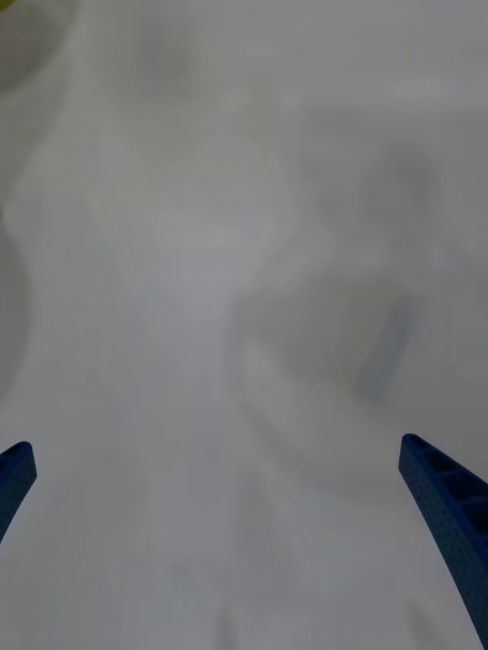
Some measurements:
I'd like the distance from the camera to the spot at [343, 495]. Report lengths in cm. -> ~32.7 cm
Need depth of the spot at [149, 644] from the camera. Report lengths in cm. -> ~31.6 cm
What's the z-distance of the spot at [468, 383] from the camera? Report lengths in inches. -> ~13.2 in
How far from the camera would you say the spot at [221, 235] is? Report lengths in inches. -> ~14.9 in
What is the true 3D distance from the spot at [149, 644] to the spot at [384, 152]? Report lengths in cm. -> ~38.9 cm
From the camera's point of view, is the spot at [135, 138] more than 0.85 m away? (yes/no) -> No
